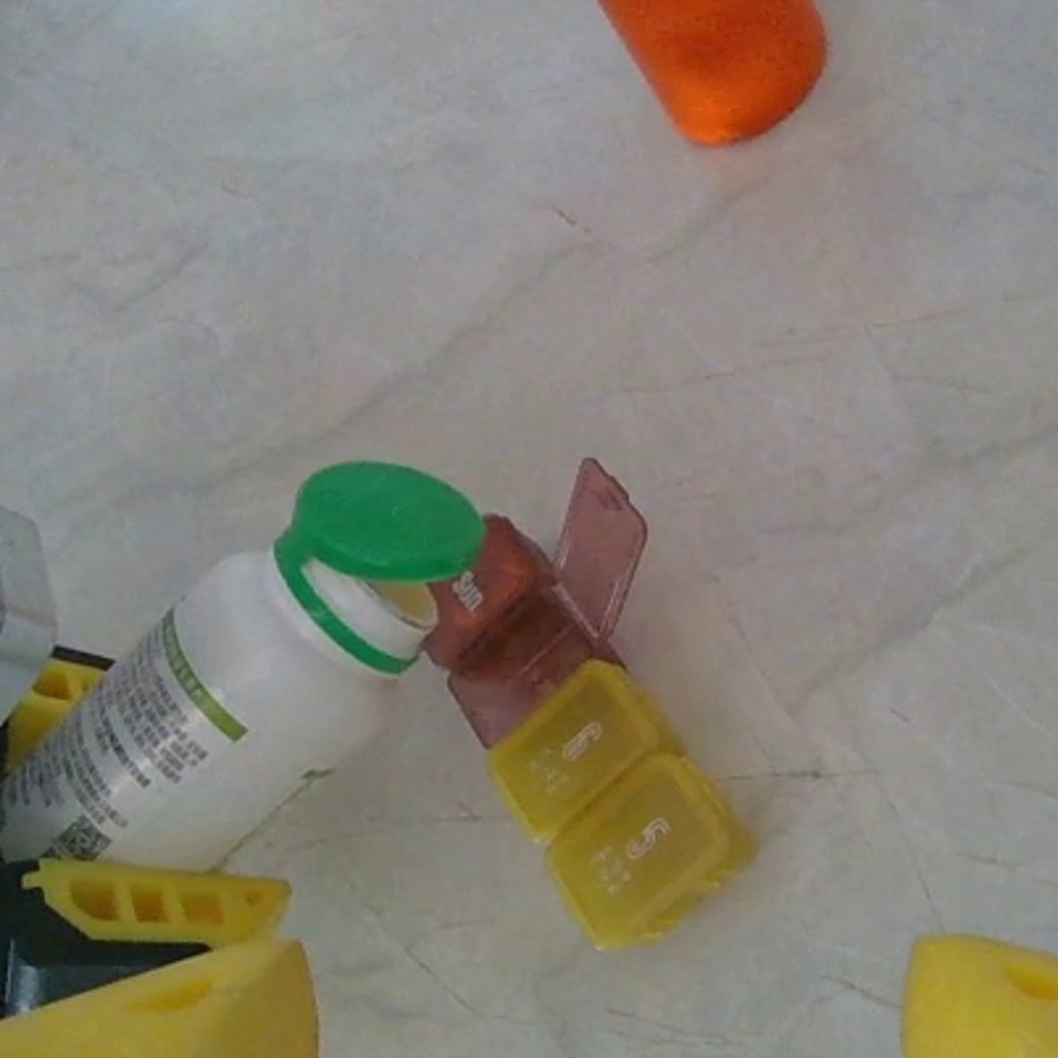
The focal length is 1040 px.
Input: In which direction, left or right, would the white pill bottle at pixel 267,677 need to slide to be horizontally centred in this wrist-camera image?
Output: right
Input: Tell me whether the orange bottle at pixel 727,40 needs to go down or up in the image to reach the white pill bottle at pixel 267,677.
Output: down
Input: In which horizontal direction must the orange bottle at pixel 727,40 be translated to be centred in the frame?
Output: left
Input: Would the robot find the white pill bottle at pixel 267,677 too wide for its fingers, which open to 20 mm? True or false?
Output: true
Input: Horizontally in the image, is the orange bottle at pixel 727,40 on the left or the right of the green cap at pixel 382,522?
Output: right
